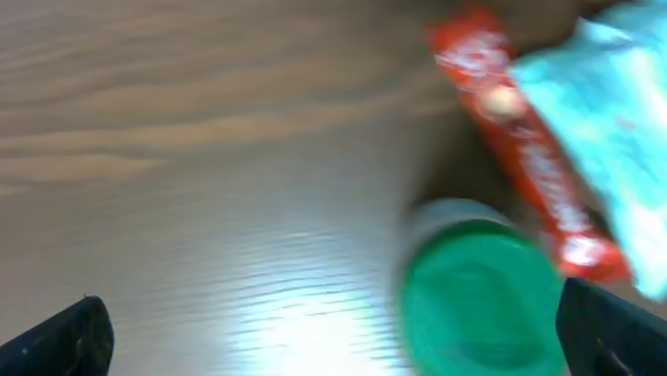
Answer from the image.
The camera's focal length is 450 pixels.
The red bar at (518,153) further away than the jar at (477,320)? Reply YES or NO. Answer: YES
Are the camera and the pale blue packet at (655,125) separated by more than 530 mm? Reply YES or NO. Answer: NO
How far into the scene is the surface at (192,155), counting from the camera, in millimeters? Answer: About 262 mm
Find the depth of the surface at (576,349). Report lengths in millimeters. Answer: About 92 mm
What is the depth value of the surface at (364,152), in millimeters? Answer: About 248 mm
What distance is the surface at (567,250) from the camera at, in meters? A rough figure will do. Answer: About 0.23 m
